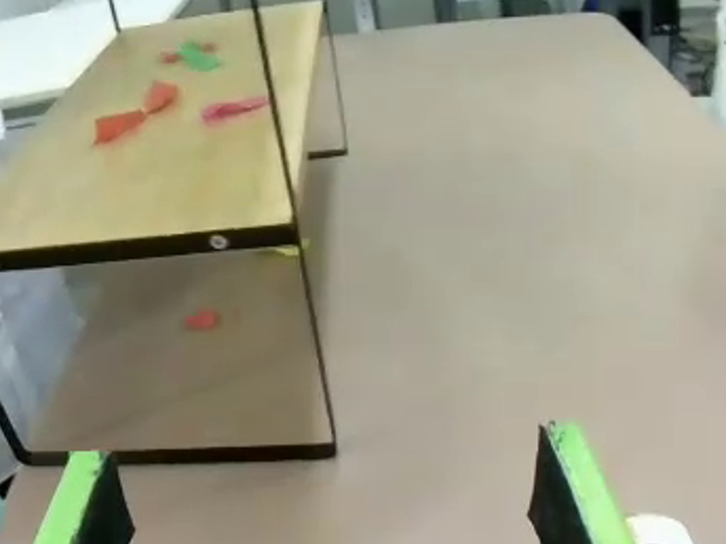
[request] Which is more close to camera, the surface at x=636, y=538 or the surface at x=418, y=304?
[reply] surface at x=636, y=538
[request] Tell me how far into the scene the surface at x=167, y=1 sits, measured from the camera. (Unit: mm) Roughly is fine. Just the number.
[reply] 1481
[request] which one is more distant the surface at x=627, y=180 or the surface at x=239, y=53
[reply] surface at x=627, y=180
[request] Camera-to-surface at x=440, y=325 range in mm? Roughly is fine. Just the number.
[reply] 540
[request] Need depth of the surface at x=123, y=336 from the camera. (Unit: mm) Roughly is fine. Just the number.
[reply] 564
